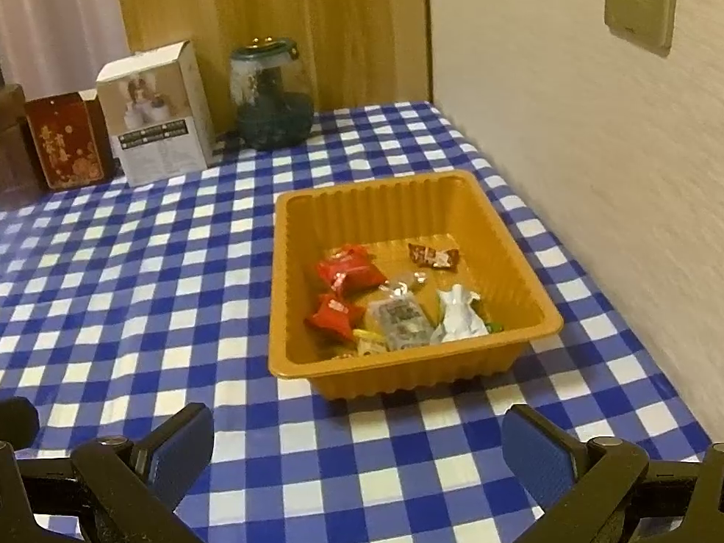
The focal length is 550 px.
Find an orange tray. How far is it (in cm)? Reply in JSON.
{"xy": [442, 211], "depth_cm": 59.6}
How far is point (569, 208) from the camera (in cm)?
55.0
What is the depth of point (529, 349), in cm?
45.3
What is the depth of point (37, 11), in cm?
138.4
